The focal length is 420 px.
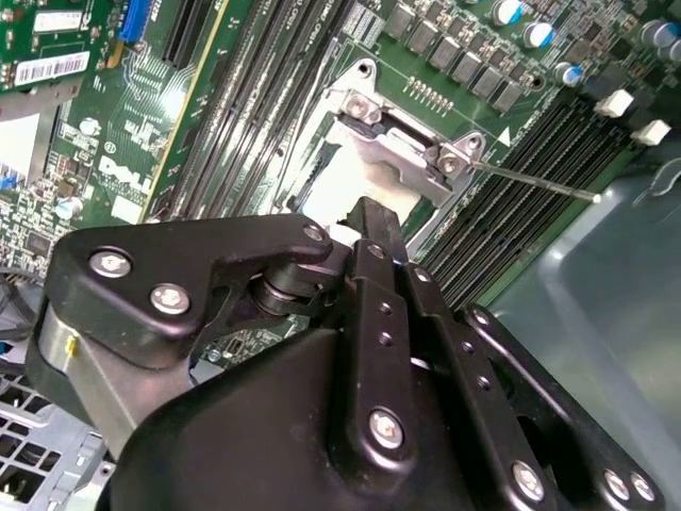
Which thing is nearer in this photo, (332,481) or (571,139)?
(332,481)

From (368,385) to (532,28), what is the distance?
0.489ft

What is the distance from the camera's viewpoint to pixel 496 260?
0.682 feet

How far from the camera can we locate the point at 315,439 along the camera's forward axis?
0.208 feet

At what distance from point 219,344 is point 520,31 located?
21.6 centimetres

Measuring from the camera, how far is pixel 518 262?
0.208m

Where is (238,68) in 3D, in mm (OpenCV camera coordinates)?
(-40, -74, 169)

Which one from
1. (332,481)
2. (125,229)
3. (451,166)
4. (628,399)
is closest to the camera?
(332,481)

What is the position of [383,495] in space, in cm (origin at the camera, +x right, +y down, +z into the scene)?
(0.6, 3.4, 5.9)

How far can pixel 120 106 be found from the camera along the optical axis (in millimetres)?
182

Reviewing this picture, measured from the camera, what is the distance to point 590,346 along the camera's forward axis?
159mm

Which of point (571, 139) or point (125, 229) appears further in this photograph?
point (571, 139)

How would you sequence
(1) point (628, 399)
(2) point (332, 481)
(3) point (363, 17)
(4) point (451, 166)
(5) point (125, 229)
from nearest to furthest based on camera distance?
(2) point (332, 481), (5) point (125, 229), (1) point (628, 399), (3) point (363, 17), (4) point (451, 166)

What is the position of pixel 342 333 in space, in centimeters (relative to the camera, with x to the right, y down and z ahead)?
(0.1, 1.7, 8.8)

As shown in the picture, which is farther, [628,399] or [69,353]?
[628,399]

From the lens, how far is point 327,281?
0.114 meters

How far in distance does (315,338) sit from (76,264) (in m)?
0.044

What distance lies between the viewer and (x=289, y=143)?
0.184m

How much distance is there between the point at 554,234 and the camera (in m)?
0.199

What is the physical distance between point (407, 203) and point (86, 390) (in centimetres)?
14.7

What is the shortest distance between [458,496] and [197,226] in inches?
2.80

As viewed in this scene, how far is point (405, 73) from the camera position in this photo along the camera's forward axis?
169mm

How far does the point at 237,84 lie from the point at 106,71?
5.6 centimetres
